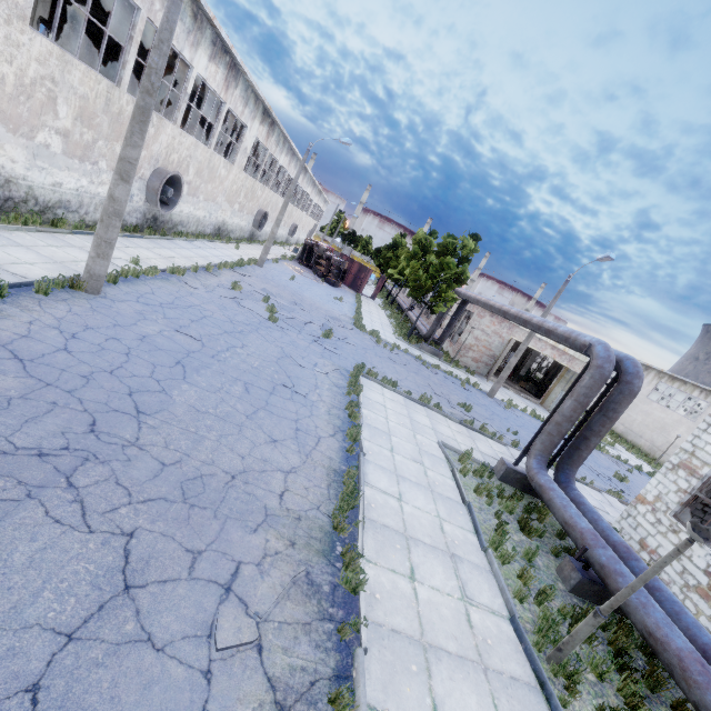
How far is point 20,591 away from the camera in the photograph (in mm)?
3467

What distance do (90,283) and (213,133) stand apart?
15.7 meters

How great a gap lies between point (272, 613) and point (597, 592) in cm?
752

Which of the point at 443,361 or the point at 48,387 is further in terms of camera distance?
the point at 443,361

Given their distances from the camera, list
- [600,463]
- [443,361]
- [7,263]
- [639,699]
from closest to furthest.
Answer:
1. [639,699]
2. [7,263]
3. [600,463]
4. [443,361]

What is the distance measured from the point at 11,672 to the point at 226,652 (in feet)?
5.89

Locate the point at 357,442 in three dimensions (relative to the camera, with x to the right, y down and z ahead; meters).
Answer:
(0.04, 2.30, 9.37)

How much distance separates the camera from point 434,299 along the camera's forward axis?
2634 centimetres

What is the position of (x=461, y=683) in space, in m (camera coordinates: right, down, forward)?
(1.43, 4.42, 4.79)

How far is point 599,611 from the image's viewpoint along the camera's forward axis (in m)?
5.42

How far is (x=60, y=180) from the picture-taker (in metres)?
12.5

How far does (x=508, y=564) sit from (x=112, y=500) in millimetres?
7662

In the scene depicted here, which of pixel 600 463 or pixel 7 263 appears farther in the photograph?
pixel 600 463

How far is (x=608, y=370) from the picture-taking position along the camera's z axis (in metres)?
9.98

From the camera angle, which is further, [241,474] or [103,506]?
[241,474]

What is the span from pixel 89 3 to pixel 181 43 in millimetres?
4790

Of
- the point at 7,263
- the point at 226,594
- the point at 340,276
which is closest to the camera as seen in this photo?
the point at 226,594

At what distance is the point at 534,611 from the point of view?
6.68 m

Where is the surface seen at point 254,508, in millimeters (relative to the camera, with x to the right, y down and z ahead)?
(-1633, 2481, 5773)

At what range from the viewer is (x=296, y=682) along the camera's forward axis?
3.89 meters

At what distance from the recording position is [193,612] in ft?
13.2

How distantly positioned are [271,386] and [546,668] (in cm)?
802

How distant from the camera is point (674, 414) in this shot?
33.4m
